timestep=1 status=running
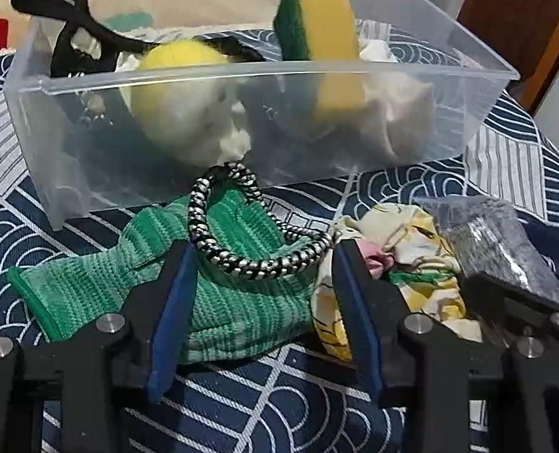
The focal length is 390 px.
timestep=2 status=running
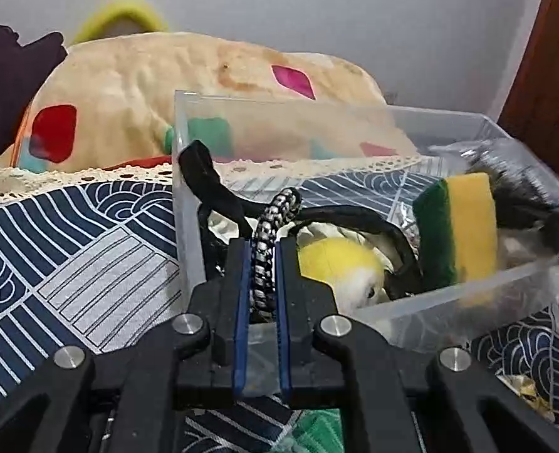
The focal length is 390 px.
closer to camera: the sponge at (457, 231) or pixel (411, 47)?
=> sponge at (457, 231)
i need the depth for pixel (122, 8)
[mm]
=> 1156
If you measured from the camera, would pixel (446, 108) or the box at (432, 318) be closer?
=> box at (432, 318)
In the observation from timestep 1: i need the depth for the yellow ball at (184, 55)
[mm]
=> 143
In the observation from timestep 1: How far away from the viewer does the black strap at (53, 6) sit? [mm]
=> 121
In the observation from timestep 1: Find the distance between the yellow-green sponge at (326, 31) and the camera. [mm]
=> 159
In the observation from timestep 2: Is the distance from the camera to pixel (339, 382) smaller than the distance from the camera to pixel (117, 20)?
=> Yes
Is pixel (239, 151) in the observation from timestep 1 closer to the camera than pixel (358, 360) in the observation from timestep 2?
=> No
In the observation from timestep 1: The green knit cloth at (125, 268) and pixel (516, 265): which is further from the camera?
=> pixel (516, 265)
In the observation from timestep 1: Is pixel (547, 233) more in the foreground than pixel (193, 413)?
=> No
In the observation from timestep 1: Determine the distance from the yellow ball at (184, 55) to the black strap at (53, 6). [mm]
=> 63
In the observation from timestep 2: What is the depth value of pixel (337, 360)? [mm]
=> 79
